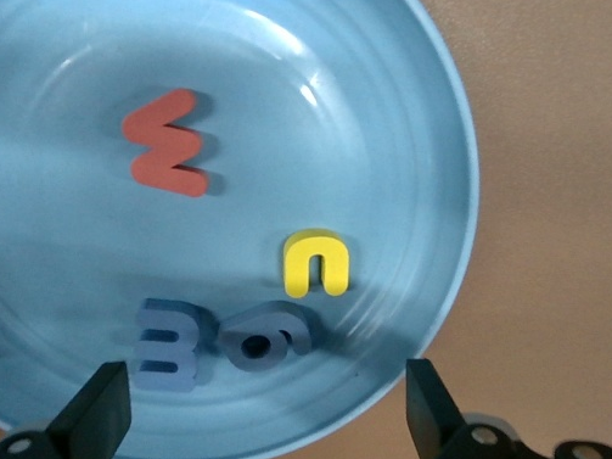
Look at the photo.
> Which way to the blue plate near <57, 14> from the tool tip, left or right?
Easy: left.
